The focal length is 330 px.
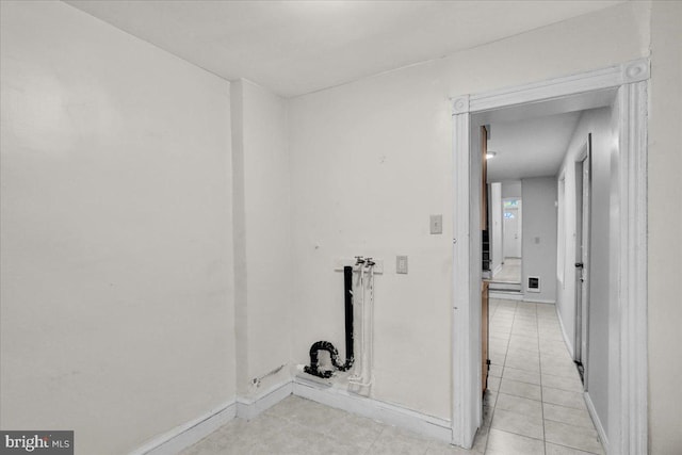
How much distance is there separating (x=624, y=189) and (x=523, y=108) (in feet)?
2.28

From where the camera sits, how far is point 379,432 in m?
2.27

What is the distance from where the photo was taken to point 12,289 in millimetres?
1447

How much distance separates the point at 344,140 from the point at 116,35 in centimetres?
151

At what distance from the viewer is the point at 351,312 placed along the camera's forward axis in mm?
2523

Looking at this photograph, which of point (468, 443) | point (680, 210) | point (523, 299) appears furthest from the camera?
point (523, 299)

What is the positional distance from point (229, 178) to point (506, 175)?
5.77 metres

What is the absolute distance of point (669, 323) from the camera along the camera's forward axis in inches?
61.2

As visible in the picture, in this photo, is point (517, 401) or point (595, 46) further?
point (517, 401)

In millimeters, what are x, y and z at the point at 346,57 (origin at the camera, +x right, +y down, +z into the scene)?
(38, -1107, 2150)

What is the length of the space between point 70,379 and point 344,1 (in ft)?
7.44

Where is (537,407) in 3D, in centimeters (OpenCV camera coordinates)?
(155, 142, 261)

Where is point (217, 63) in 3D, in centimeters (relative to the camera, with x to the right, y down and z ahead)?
(-82, -109, 221)

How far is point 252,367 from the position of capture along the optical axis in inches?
97.9

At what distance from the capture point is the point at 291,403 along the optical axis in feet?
8.74

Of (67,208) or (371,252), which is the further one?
(371,252)

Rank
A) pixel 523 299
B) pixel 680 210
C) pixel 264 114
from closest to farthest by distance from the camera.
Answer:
pixel 680 210
pixel 264 114
pixel 523 299

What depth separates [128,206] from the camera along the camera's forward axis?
1.86 meters

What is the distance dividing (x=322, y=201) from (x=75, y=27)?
1.75m

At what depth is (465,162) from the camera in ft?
6.73

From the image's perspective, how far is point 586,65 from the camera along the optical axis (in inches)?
68.2

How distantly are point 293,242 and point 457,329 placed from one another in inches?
57.9

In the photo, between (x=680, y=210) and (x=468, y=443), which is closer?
(x=680, y=210)
